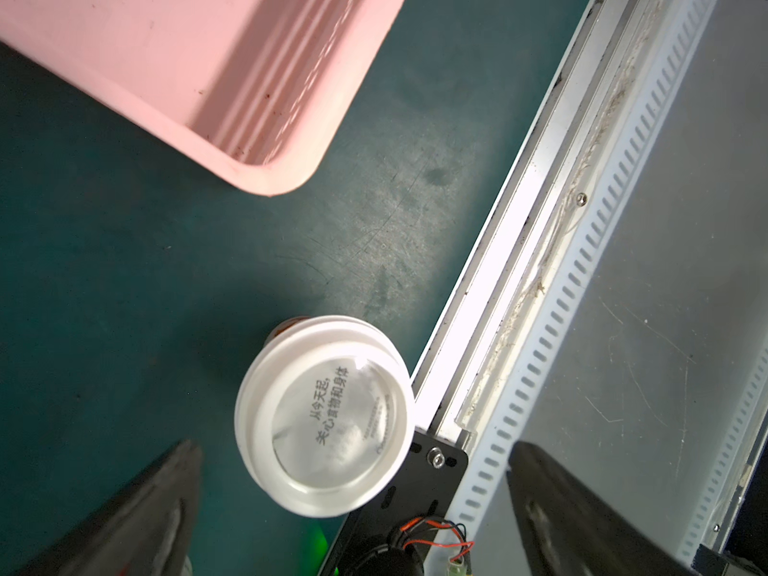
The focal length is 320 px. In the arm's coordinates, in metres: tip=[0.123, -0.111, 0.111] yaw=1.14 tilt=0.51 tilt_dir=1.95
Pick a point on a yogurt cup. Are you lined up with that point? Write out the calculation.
Yogurt cup: at (324, 401)
Spot straight below the gripper: (328, 413)
Error right in the picture ≈ -0.002 m
Error up in the picture ≈ 0.005 m
Picture right, in the arm's axes = (cos(yaw), sin(yaw)) = (cos(1.14), sin(1.14)) = (0.418, 0.909)
Picture up, in the arm's axes = (-sin(yaw), cos(yaw)) = (-0.909, 0.418)
Move = error right · picture right + error up · picture up = -0.002 · (0.418, 0.909) + 0.005 · (-0.909, 0.418) = (-0.005, 0.000) m
Target = tip + move = (0.123, -0.111) + (-0.005, 0.000) = (0.118, -0.111) m
Length of the move = √((-0.005)² + 0.000²) = 0.005 m
Lined up (within 0.02 m)? 0.005 < 0.02, so yes
